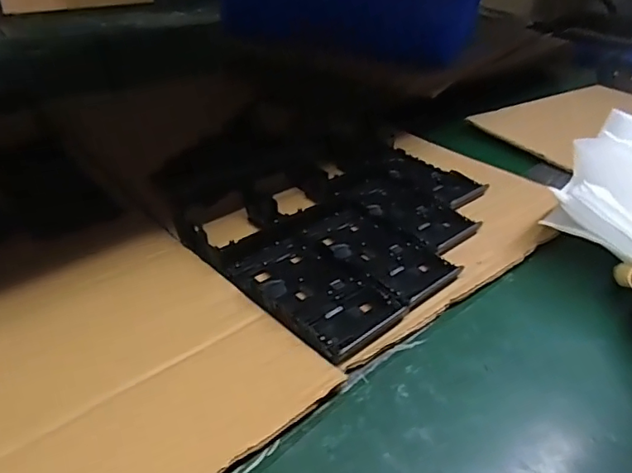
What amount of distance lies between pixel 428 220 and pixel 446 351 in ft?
0.532

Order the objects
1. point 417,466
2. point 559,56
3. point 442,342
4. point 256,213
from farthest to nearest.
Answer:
point 559,56 → point 256,213 → point 442,342 → point 417,466

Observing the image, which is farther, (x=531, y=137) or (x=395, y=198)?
(x=531, y=137)

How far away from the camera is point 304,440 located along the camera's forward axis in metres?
0.314

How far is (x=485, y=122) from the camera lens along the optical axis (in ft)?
3.723

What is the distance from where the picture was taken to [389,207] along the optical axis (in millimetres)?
524

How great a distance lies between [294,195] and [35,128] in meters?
0.288

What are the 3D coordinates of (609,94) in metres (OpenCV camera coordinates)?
(0.547, -0.265, 0.970)

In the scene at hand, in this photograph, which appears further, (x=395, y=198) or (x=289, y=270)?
(x=395, y=198)

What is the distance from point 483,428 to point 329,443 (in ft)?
0.333

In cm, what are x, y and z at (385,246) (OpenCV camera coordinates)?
(6.2, 0.9, 46.6)

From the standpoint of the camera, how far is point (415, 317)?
1.292 feet

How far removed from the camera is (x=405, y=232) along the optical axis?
48.2 cm

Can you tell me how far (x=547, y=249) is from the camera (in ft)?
1.615

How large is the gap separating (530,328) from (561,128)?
769mm

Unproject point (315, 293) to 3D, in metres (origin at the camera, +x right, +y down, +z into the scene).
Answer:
(0.000, 0.044, 0.406)

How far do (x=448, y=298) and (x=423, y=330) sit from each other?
1.47 inches

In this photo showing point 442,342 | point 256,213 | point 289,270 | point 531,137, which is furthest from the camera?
point 531,137

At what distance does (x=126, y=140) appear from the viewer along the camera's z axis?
2.033 ft

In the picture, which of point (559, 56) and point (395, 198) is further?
point (559, 56)

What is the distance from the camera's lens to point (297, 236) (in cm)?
47.1

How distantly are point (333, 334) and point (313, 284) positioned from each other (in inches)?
2.23

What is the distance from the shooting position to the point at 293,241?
0.465 meters
